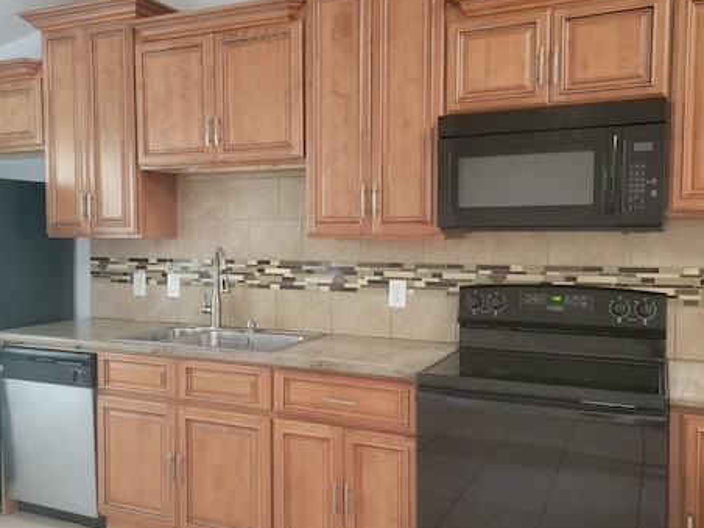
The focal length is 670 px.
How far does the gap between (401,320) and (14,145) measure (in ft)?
7.11

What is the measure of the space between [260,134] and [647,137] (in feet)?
4.76

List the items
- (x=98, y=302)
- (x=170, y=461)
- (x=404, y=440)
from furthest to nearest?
(x=98, y=302)
(x=170, y=461)
(x=404, y=440)

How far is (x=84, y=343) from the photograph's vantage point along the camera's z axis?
9.37ft

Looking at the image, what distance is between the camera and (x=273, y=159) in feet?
9.06

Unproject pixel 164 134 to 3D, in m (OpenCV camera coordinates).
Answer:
(-0.84, -0.58, 2.96)

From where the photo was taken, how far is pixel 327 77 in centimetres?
262

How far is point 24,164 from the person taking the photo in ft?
12.4

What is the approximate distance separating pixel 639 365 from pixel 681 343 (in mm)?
228

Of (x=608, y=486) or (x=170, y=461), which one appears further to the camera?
(x=170, y=461)

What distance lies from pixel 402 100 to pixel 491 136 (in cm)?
38

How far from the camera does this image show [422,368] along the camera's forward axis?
2.28 m

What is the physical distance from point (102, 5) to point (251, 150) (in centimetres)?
102

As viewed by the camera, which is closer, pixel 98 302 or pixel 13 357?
pixel 13 357

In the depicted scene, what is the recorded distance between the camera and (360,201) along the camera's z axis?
2.59m

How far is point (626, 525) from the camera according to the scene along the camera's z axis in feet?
6.38

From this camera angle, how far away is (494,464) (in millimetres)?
2083

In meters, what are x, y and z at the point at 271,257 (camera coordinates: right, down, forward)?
(-0.38, -0.03, 3.17)

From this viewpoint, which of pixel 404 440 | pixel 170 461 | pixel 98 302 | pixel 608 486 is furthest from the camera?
pixel 98 302

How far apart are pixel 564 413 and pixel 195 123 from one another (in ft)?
6.22

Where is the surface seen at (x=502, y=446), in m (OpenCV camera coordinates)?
(0.46, 0.56, 2.07)

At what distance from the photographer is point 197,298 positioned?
3.37 meters
